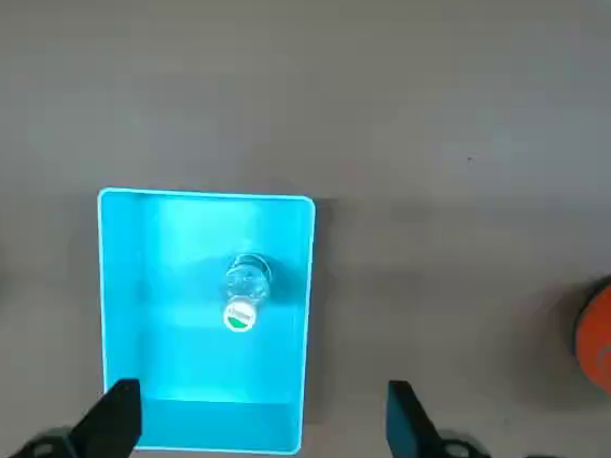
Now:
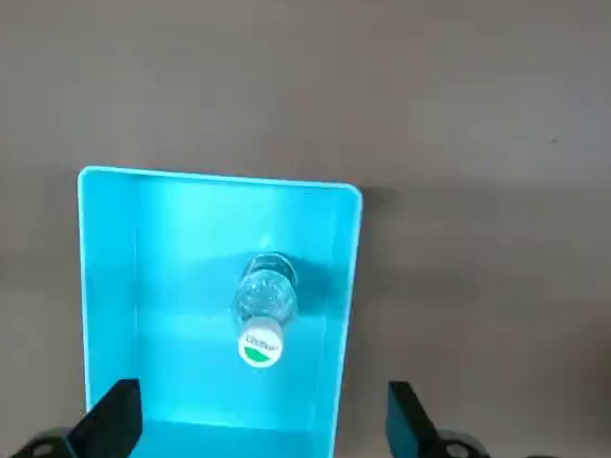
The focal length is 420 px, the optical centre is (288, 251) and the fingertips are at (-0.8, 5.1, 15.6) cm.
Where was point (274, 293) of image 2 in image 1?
[250, 282]
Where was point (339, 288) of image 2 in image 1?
[300, 278]
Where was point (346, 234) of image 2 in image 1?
[304, 236]
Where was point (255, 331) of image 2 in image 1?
[235, 304]
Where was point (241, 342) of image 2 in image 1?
[225, 314]
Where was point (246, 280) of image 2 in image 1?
[229, 272]
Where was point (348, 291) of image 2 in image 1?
[308, 282]
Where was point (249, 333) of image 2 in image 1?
[231, 306]
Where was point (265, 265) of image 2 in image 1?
[244, 262]
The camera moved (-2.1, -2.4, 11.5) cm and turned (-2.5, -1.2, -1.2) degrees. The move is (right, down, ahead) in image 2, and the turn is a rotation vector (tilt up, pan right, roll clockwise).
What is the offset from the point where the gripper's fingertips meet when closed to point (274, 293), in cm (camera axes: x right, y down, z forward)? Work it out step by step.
Same point in image 1: (250, 282)
Lens distortion: small
Corrected for the turn = (250, 282) rotated by (2.5, 1.2, 1.2) degrees = (258, 263)
Shift in y = 263 - 293 = -30 px
Pixels from centre = 263 - 251 = 12 px
Depth = (focal length * move down - pixels from centre * move ahead) / shift = (420 * (-2.4) - 12 * 11.5) / (-30) = (-1008 - 138) / (-30) = -1146 / (-30) = 38.2 cm
Right of the camera = (x - centre x) * depth / focal length = (274 - 288) * 38.2 / 420 = -1.3 cm
Down from the camera = (y - centre y) * depth / focal length = (293 - 251) * 38.2 / 420 = 3.8 cm
Offset = (right, down, depth) - fingertips = (-1.3, 3.8, 38.2) - (-0.8, 5.1, 15.6) = (-0.5, -1.3, 22.6) cm
Between the fingers? no
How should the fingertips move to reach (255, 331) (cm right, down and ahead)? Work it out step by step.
Same point in image 1: (235, 304)
Lens distortion: small
Corrected for the turn = (235, 304) rotated by (2.5, 1.2, 1.2) degrees = (243, 284)
Shift in y = 284 - 331 = -47 px
Pixels from centre = 284 - 251 = 33 px
Depth = (focal length * move down - pixels from centre * move ahead) / shift = (420 * (-2.4) - 33 * 11.5) / (-47) = (-1008 - 379.5) / (-47) = -1387.5 / (-47) = 29.5 cm
Right of the camera = (x - centre x) * depth / focal length = (255 - 288) * 29.5 / 420 = -2.3 cm
Down from the camera = (y - centre y) * depth / focal length = (331 - 251) * 29.5 / 420 = 5.6 cm
Offset = (right, down, depth) - fingertips = (-2.3, 5.6, 29.5) - (-0.8, 5.1, 15.6) = (-1.5, 0.5, 13.9) cm
Between the fingers? no
